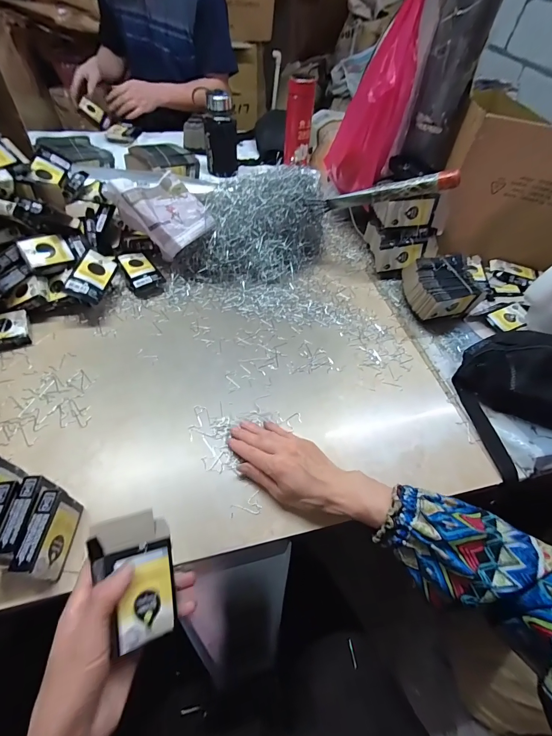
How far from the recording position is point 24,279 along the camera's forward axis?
0.521 m

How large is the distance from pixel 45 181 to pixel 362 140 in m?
0.577

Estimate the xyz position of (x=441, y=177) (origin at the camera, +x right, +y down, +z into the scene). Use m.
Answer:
(0.257, -0.296, 0.516)

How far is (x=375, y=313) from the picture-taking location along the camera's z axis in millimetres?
615

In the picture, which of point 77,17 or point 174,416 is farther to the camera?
point 77,17

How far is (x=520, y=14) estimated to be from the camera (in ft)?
5.535

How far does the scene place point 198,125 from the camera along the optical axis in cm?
91.9

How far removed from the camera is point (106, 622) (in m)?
0.247

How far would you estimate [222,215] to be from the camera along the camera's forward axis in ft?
1.917

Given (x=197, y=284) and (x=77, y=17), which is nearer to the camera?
(x=197, y=284)

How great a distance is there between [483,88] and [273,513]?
95.48 inches

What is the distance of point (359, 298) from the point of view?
2.103 ft

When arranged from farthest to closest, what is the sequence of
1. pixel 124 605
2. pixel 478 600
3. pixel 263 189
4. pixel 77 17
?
1. pixel 77 17
2. pixel 263 189
3. pixel 478 600
4. pixel 124 605

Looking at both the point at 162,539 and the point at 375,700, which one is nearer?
the point at 162,539

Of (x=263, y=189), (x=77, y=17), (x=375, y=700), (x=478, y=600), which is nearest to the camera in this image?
(x=478, y=600)

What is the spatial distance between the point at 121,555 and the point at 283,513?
0.177m

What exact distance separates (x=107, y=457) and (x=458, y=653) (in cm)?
101.5

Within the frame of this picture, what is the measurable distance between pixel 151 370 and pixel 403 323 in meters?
0.441

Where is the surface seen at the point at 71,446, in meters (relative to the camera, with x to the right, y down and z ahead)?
(-0.260, 0.100, 0.423)

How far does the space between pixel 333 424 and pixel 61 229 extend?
0.557 m

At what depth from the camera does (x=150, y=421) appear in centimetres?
44.9

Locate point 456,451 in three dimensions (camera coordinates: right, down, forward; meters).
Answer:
(0.249, 0.115, 0.456)

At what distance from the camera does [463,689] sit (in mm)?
822
